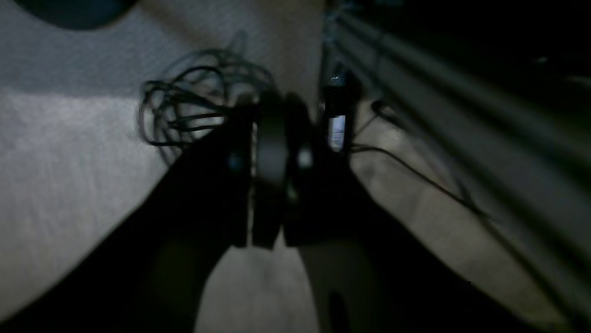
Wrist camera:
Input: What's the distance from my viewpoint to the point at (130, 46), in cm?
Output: Estimated at 20.2 centimetres.
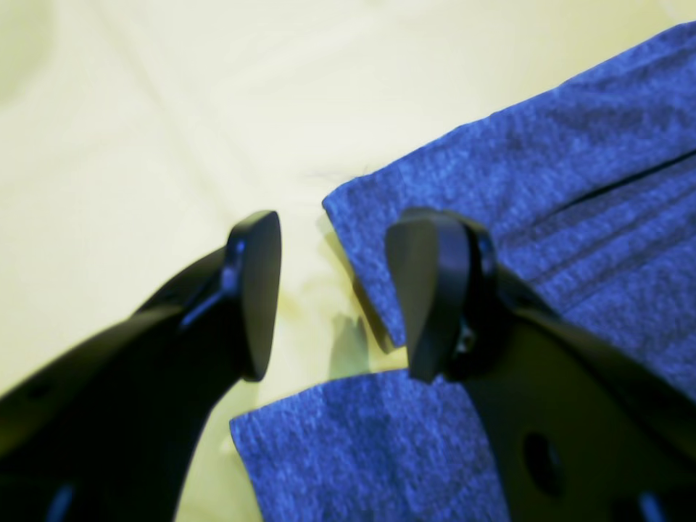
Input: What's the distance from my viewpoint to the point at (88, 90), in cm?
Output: Estimated at 20.3 centimetres.
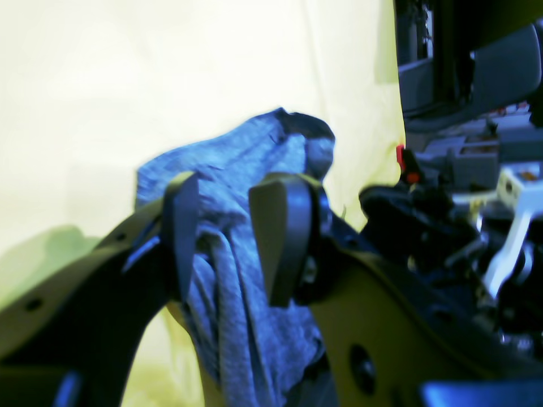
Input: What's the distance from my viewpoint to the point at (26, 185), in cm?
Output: Estimated at 14.5 centimetres.
